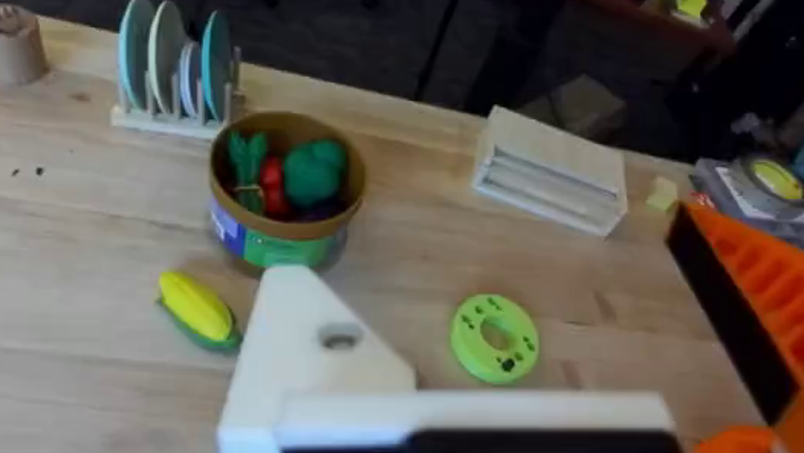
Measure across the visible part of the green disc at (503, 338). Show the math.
Actual span ≈ 8.7 cm
Opposite edges: (451, 338), (537, 338)
Apparent span = 537 − 451 = 86 px
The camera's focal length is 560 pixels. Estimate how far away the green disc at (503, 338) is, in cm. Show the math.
Depth = focal length × actual span / apparent span = 560 × 8.7 / 86 = 56.7 cm
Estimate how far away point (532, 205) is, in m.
0.691
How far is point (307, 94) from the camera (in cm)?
71.7
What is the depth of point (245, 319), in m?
0.491
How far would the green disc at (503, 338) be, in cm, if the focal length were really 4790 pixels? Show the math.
Depth = focal length × actual span / apparent span = 4790 × 8.7 / 86 = 484.6 cm
